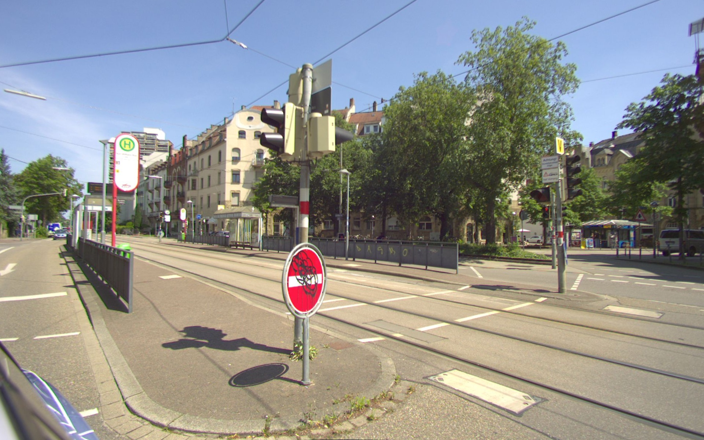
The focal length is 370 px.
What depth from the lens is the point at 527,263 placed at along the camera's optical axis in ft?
61.5

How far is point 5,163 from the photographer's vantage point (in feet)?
180

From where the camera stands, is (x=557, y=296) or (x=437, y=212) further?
(x=437, y=212)

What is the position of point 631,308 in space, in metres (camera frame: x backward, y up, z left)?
(-8.09, -1.92, -6.30)

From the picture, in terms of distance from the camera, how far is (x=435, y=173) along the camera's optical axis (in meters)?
23.0

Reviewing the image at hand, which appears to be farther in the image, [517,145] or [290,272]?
[517,145]

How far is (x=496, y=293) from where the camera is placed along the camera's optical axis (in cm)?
969

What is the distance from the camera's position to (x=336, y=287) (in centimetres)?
1132

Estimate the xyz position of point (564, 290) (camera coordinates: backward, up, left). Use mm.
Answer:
(-10653, -2043, -6345)

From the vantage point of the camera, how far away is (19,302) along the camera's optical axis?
8.50m

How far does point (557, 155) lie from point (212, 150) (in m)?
55.9

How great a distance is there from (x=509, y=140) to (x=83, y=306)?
16143 millimetres

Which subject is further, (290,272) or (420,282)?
(290,272)

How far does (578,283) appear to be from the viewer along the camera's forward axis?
12.7 metres

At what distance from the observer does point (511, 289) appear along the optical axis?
11107 mm

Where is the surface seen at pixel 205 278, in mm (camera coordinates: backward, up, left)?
(-13327, -2101, 5147)

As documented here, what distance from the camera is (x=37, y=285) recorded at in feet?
36.6

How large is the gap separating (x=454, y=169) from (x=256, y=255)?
45.4ft

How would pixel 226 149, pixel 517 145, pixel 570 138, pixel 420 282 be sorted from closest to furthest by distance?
pixel 420 282 < pixel 517 145 < pixel 570 138 < pixel 226 149

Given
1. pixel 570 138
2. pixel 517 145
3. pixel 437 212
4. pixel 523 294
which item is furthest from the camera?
pixel 437 212

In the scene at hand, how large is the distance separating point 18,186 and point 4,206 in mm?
16396

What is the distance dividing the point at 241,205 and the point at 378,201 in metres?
36.3

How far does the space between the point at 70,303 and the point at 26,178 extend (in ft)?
257
